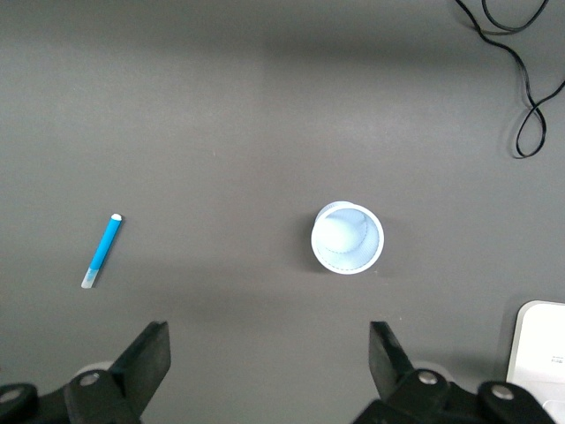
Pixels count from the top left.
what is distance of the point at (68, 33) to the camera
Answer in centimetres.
51.8 centimetres
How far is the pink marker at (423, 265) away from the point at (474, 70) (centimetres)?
I'd need a view that shows the pink marker, and this one doesn't.
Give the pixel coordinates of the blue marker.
(102, 250)
